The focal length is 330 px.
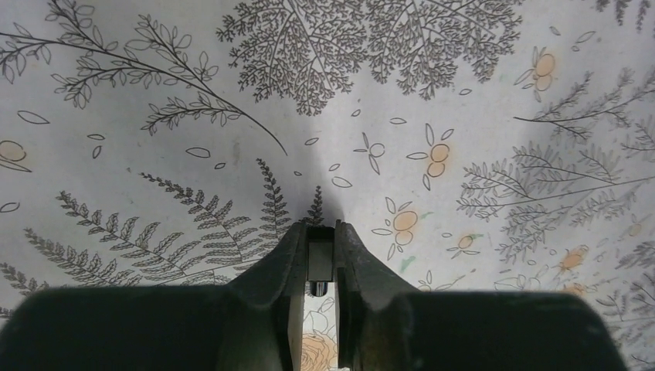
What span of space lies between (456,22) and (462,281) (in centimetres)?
13.8

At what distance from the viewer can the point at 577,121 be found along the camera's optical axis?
0.547 ft

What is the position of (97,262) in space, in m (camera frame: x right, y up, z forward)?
(-0.093, -0.029, 0.132)

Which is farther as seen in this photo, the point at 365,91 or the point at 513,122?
the point at 513,122

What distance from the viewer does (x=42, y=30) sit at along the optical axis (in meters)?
0.099

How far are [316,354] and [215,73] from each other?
0.154 m

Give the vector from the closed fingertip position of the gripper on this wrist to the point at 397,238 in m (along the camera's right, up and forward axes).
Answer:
(0.037, -0.006, 0.018)

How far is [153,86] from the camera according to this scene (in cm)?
11.2

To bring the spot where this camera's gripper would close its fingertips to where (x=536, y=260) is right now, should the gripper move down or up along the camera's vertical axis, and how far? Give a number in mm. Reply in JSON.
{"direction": "down", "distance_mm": 26}

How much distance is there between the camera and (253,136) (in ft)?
0.420

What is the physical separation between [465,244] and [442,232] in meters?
0.019

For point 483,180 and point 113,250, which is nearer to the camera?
point 113,250

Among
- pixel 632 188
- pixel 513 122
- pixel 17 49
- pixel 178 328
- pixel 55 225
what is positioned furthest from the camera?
pixel 632 188

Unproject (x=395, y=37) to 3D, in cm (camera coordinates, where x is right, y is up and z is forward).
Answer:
(2.5, 5.8, 12.6)

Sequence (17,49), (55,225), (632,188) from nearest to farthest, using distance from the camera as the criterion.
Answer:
(17,49) → (55,225) → (632,188)

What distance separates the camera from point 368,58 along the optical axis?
127 mm

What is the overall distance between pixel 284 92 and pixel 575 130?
0.150 metres

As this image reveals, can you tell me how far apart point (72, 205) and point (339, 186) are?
4.04 inches

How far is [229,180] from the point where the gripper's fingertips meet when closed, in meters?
0.047

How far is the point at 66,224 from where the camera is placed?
0.123 meters

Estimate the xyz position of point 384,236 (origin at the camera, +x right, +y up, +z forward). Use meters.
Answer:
(0.027, -0.024, 0.165)

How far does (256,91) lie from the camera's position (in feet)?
0.399

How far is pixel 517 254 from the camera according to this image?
0.643 feet

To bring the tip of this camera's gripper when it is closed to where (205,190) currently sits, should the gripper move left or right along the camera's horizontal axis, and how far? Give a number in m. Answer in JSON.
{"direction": "left", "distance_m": 0.047}

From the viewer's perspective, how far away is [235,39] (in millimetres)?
113

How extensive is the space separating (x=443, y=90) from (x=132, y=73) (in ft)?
0.388

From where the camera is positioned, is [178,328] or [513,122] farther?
[513,122]
